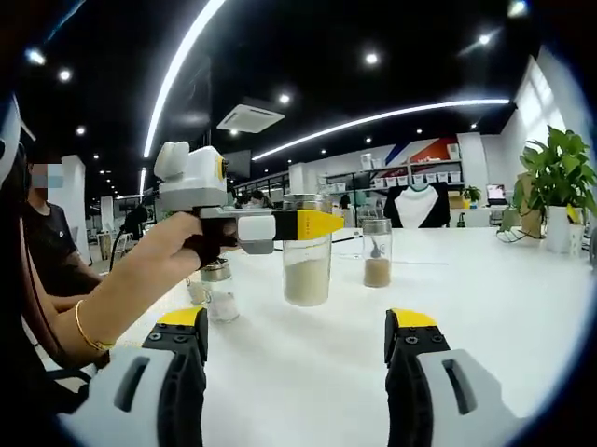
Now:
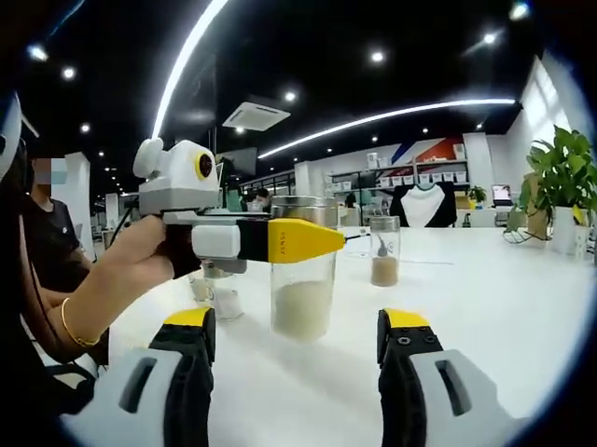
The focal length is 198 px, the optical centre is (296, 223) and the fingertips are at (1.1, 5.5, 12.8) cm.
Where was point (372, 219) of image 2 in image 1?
[365, 221]
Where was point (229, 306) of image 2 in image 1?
[226, 308]
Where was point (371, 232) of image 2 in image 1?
[364, 234]
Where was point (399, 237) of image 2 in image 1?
[391, 238]
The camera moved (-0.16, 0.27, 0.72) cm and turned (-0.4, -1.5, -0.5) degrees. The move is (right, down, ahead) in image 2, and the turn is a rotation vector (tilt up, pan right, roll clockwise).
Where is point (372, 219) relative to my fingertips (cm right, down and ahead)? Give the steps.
In image 1: (365, 221)
Lens distortion: small
Without the rotation = (365, 221) rotated by (0.4, 1.5, 0.5) degrees = (371, 220)
Disparity in x = 371 - 372 = -1 px, too small to triangulate
Estimated depth: about 32.7 cm
Right of the camera: about 13.3 cm
Down from the camera: about -0.7 cm
Offset = (right, down, depth) - fingertips = (13.3, -0.7, 32.7) - (1.1, 5.5, 12.8) = (12.2, -6.2, 19.9) cm
Between the fingers? no
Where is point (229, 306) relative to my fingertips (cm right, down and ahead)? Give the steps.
In image 1: (226, 308)
Lens distortion: too large to triangulate
Estimated depth: about 24.1 cm
Right of the camera: about -9.0 cm
Down from the camera: about 11.4 cm
Offset = (right, down, depth) - fingertips = (-9.0, 11.4, 24.1) - (1.1, 5.5, 12.8) = (-10.1, 5.9, 11.3) cm
Between the fingers? no
